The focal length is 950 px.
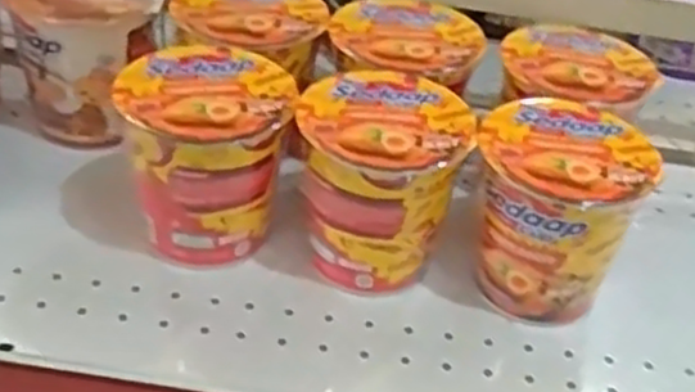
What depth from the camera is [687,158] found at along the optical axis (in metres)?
0.771

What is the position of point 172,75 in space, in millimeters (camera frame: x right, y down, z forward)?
(-107, -75, 591)

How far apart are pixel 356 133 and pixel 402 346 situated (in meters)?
0.133

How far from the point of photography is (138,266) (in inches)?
24.04

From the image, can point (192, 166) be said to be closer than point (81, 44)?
Yes

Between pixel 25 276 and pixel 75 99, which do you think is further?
pixel 75 99

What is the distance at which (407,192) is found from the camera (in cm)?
55.5

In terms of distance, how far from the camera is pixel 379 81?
2.017ft

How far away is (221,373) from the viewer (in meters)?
0.557

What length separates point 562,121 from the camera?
1.954 ft

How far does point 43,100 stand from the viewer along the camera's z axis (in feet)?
2.300

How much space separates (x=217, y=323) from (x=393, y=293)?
11.3 centimetres

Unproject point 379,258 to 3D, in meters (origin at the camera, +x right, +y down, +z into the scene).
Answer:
(0.020, 0.039, 0.590)

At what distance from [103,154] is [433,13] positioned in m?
0.261

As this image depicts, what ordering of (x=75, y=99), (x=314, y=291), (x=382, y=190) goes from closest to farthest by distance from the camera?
(x=382, y=190), (x=314, y=291), (x=75, y=99)

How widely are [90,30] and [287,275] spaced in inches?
8.40

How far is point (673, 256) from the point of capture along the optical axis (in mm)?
673

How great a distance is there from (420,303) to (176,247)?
0.523 ft

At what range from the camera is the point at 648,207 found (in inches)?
27.96

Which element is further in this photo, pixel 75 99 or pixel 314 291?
pixel 75 99

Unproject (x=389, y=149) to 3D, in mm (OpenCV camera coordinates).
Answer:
(25, -27, 558)

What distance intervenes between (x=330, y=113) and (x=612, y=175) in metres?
0.171

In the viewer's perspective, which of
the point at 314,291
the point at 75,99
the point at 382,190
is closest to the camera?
the point at 382,190
